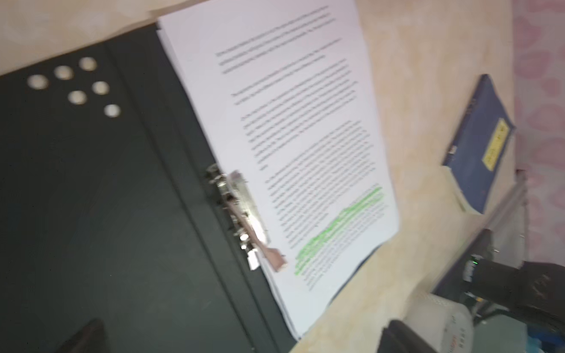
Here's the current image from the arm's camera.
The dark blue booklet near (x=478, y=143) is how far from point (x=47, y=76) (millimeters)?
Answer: approx. 594 mm
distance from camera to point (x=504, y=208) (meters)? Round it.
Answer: approx. 0.67 m
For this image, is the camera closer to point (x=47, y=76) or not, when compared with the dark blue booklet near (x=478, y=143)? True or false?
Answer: true
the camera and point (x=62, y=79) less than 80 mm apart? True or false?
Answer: false
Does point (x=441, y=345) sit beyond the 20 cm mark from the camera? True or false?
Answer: true
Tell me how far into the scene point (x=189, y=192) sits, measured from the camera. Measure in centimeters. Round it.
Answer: approx. 22 cm
